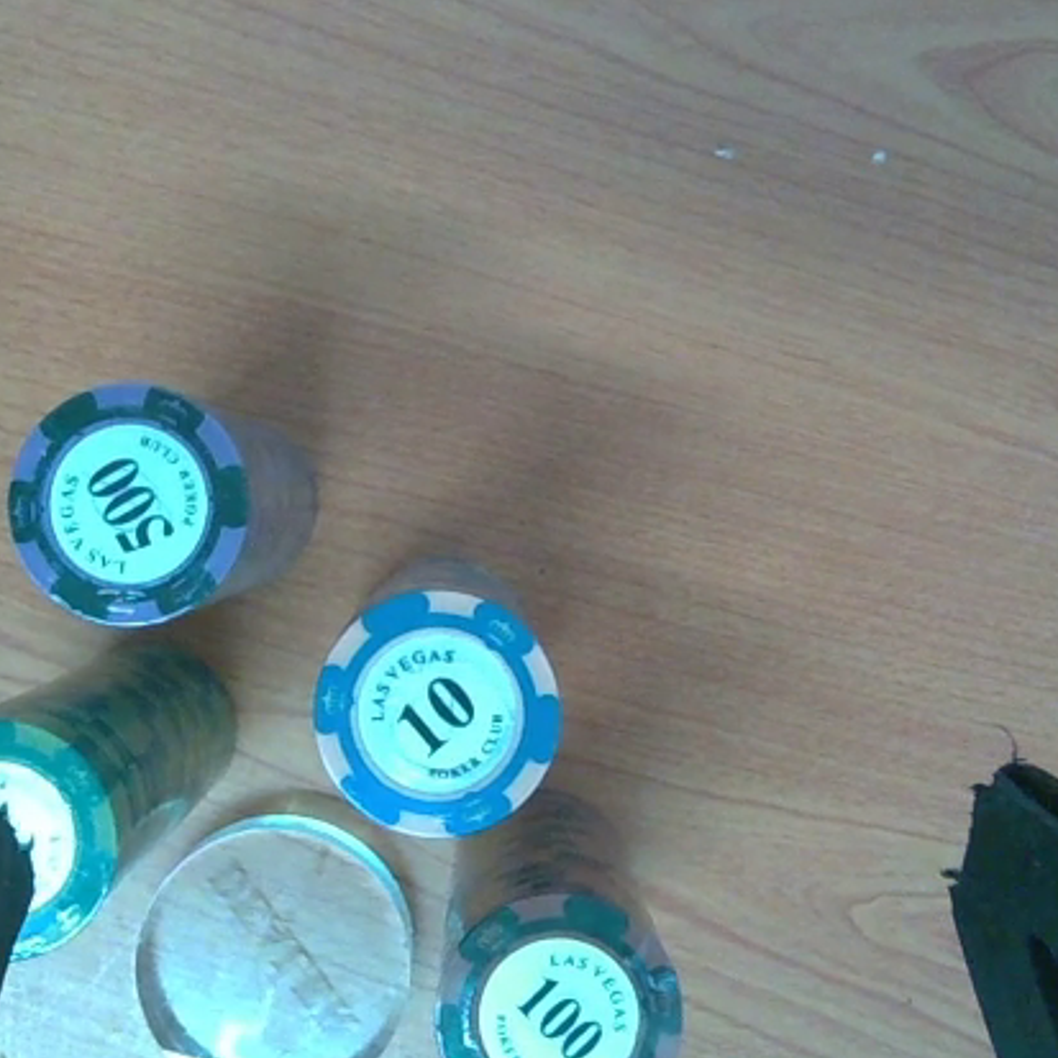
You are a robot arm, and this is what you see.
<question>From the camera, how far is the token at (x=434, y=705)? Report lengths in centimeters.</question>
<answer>16.2</answer>
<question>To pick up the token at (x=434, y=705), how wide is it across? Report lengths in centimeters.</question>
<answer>4.0</answer>
